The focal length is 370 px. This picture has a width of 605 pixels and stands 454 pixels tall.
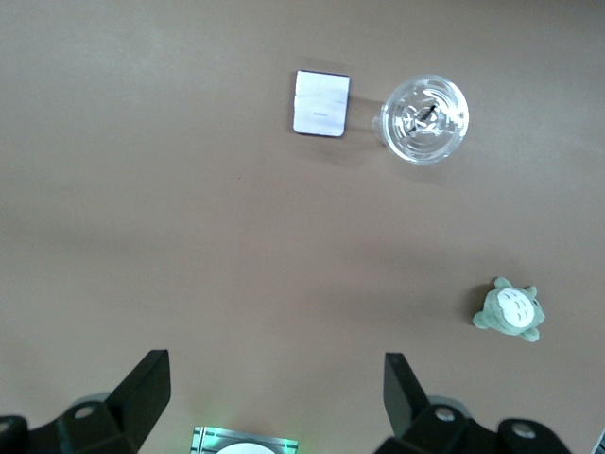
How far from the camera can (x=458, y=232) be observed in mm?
599

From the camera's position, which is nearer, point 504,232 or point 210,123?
point 210,123

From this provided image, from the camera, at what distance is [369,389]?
26.17 inches

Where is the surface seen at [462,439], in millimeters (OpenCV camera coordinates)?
(42, 56, 96)

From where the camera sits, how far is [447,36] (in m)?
0.526

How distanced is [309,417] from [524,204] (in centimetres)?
52.9

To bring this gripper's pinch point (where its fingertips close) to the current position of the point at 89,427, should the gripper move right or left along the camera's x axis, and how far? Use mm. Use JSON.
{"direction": "left", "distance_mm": 49}

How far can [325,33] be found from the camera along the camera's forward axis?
1.705ft

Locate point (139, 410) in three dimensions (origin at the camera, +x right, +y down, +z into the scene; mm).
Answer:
(-56, 61, 122)

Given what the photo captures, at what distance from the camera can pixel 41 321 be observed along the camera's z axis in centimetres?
60.8

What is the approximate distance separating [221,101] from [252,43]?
0.093 metres

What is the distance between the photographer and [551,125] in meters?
0.562

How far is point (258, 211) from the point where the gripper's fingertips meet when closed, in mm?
427

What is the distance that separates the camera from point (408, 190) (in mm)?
579

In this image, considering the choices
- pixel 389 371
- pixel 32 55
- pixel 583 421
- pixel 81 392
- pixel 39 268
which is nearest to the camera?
pixel 389 371

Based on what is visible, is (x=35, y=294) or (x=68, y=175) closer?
(x=68, y=175)

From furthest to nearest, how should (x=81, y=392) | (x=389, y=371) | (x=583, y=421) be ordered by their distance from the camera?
(x=583, y=421) > (x=81, y=392) > (x=389, y=371)

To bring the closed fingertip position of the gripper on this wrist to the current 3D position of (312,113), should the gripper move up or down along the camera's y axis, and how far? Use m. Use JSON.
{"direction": "up", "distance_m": 0.228}

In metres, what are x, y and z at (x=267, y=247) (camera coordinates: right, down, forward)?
(-0.061, 0.030, 0.592)

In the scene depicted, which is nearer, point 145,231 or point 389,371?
point 389,371

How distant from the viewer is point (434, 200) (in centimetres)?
58.4

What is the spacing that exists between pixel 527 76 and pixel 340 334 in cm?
50.2

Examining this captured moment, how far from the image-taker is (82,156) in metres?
0.545

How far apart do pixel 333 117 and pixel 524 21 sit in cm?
30.9

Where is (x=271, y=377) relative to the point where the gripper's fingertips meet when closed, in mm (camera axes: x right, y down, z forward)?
(-48, 207, 487)

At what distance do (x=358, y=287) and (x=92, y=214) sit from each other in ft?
1.450

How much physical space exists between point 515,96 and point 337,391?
1.875 ft
